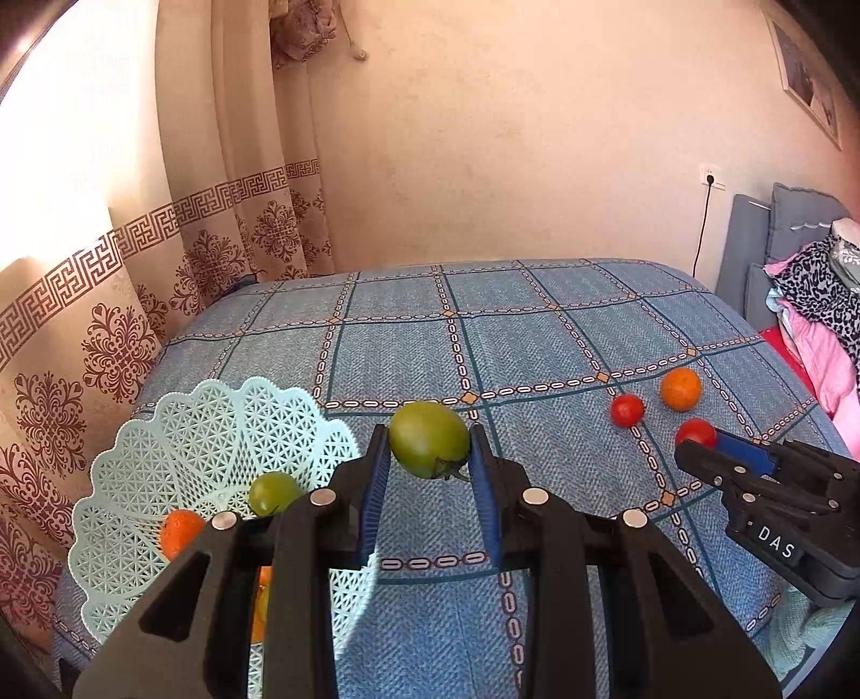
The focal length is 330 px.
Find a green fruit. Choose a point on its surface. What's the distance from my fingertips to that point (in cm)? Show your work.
Where the fingertips would meet: pixel (425, 438), depth ≈ 13.1 cm
Green fruit: pixel (428, 437), depth ≈ 10.8 cm
Forward = object depth − fingertip depth = 10.8 − 13.1 = -2.3 cm
Right of the fingertips ≈ 0.1 cm
Down from the fingertips ≈ -0.6 cm
Distance = √(forward² + right² + down²) = √((-2.3)² + 0.1² + (-0.6)²) = 2.4 cm
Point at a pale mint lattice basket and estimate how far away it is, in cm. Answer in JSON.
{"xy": [198, 455], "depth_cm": 19.4}
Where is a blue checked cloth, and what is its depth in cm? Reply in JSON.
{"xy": [530, 348], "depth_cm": 30.7}
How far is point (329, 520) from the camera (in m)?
0.074
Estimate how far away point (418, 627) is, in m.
0.128
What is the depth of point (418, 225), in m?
1.030
